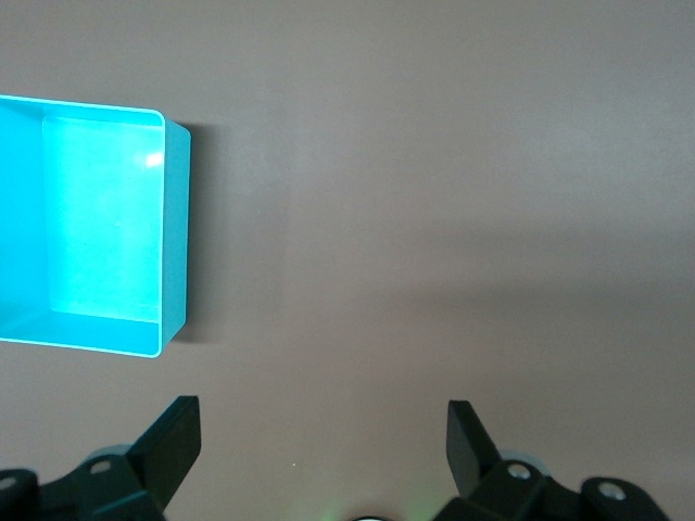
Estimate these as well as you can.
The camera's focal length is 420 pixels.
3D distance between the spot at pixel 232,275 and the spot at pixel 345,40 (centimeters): 37.4
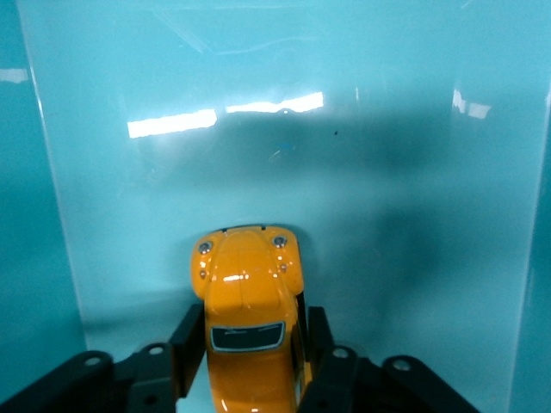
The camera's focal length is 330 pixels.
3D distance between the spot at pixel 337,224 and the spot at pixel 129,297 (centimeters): 11.1
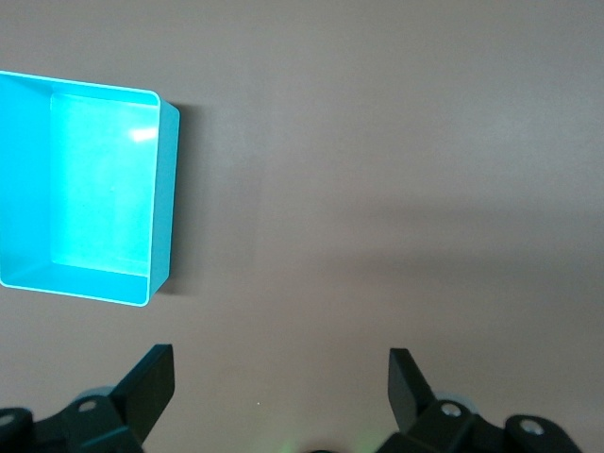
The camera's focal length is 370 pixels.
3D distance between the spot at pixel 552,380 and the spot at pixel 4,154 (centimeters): 99.6
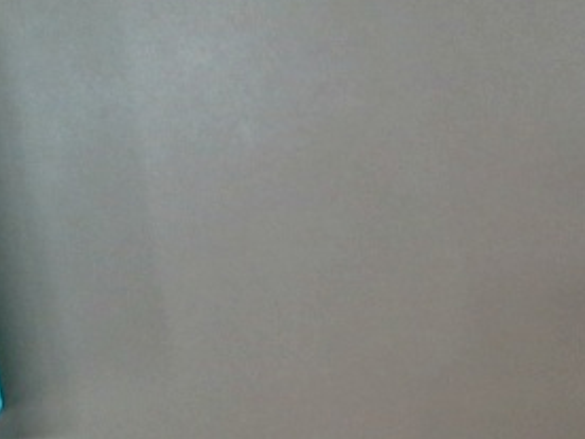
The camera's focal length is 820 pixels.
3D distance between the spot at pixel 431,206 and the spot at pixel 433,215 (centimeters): 0.7
